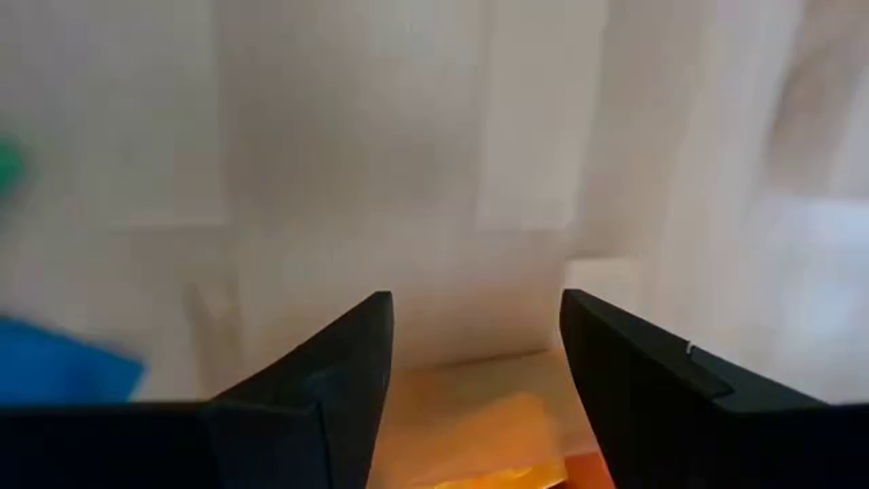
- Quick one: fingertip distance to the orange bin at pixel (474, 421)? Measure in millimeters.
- 76 mm.
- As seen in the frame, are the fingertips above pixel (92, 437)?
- Yes.
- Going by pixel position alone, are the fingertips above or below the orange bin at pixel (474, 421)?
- Above.
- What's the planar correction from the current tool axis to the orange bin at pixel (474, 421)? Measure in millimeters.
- 5 mm right / 67 mm down.
